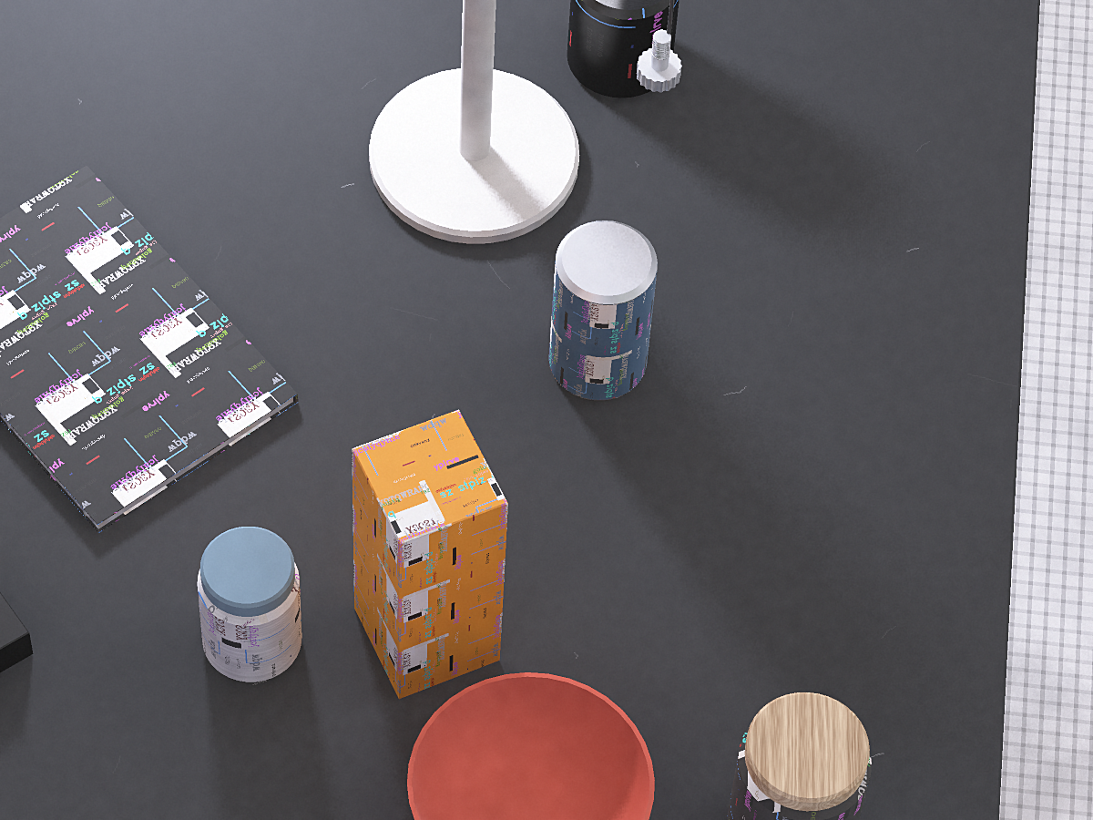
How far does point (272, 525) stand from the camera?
2.355m

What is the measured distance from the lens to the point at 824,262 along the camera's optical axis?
97.79 inches

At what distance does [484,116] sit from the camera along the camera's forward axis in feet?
8.075

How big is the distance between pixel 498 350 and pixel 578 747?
311mm

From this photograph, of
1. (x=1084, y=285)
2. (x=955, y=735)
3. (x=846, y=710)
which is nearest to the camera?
(x=846, y=710)

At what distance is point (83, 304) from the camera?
95.63 inches

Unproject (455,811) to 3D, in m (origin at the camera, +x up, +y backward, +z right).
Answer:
(-0.249, -2.239, -0.056)

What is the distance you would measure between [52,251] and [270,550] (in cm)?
33.7

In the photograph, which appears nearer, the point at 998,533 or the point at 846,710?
the point at 846,710

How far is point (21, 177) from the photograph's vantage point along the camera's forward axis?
2498 millimetres

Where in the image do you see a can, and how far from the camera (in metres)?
(602,310), 2.321 metres

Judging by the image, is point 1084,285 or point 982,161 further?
point 1084,285

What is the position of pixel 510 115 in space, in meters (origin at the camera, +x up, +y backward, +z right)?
(0.206, -2.525, -0.025)

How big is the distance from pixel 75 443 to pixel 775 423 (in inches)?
18.27

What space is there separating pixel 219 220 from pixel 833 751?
0.625 m

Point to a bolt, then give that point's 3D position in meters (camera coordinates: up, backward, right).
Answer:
(658, 65), at (0.223, -2.337, 0.073)

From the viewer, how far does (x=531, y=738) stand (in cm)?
226.5

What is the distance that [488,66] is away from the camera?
241.8cm

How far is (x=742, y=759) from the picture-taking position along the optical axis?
2145 mm
